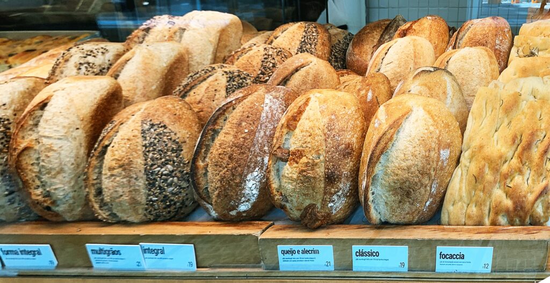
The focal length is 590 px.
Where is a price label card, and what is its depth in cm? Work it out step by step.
Position in the image: (464, 259)
Edges: (435, 259), (492, 259)
Apparent span = 492 - 435 = 57 px
True span: about 7.9 cm
Depth = focal length * true span / apparent span = 590 * 7.9 / 57 = 81.8 cm
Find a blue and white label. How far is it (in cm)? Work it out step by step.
Position in the image: (116, 256)
Edges: (88, 253), (144, 260)
Apparent span = sqrt((144 - 88)^2 + (260 - 253)^2) = 56 px
True span: about 9.0 cm
Depth = focal length * true span / apparent span = 590 * 9.0 / 56 = 94.8 cm
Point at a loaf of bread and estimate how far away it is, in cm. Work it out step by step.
Position in the image: (62, 143)
Edges: (38, 214), (84, 75)
Apparent span = sqrt((84 - 38)^2 + (214 - 75)^2) = 146 px
True span: about 22.9 cm
Depth = focal length * true span / apparent span = 590 * 22.9 / 146 = 92.5 cm
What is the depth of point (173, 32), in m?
1.190
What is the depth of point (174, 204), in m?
0.926
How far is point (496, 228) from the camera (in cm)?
81.4
